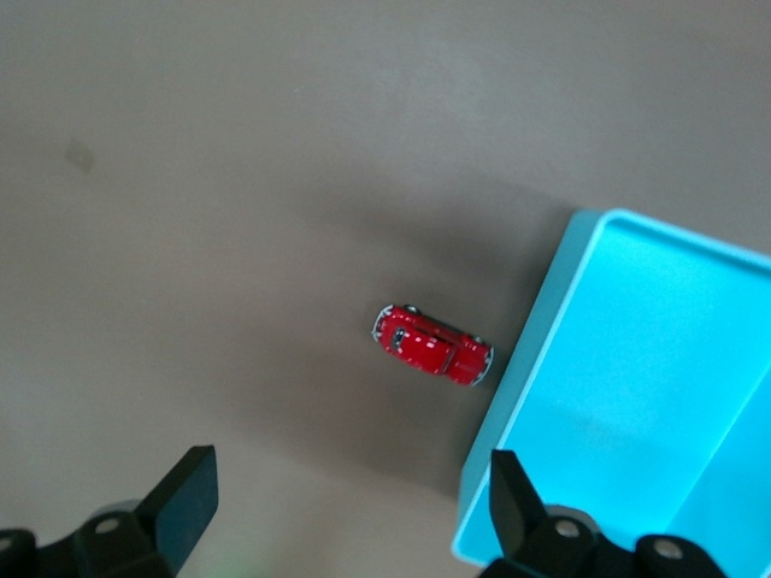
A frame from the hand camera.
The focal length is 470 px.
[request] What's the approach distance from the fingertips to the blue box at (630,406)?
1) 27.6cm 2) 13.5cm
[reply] 1
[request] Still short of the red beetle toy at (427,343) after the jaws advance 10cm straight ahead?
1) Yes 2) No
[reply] 1
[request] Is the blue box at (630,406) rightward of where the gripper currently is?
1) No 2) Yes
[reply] 2
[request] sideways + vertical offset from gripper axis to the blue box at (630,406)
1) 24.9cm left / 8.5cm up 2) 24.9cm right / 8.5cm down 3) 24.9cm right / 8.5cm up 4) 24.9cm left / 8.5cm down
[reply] 2
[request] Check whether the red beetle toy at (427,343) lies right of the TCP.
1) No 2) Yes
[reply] 2
